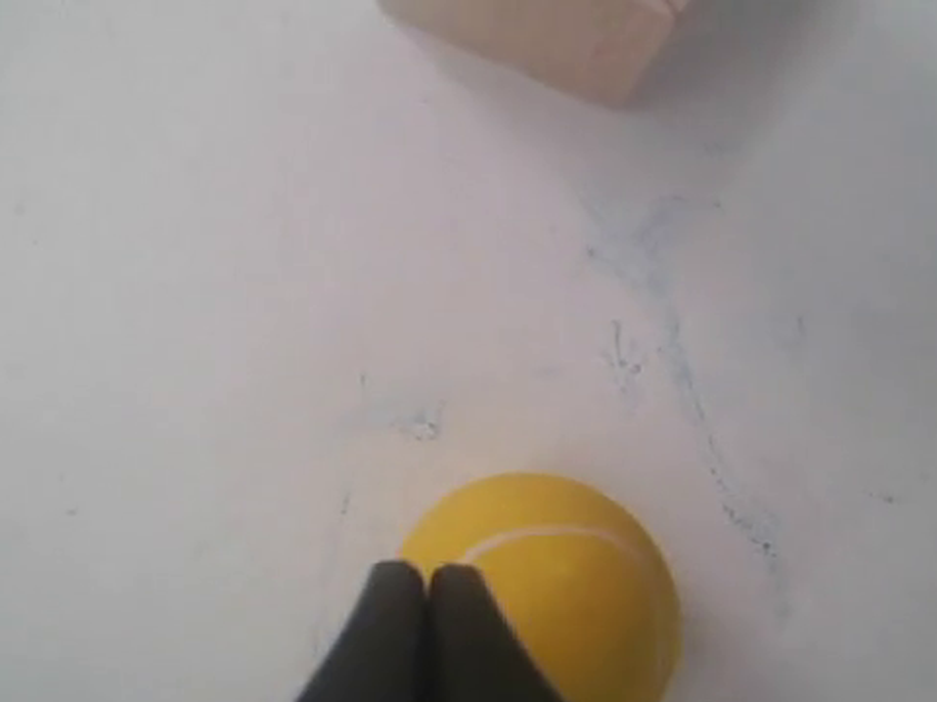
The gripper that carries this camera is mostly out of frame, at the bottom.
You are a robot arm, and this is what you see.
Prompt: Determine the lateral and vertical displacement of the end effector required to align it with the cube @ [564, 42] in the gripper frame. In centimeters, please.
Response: To line the gripper up with the cube @ [564, 42] in its own frame, it should move 2.9 centimeters to the right and 7.7 centimeters up.

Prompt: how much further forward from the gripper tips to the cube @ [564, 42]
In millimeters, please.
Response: Along where the gripper points, the separation between its tips and the cube @ [564, 42] is 115 millimeters.

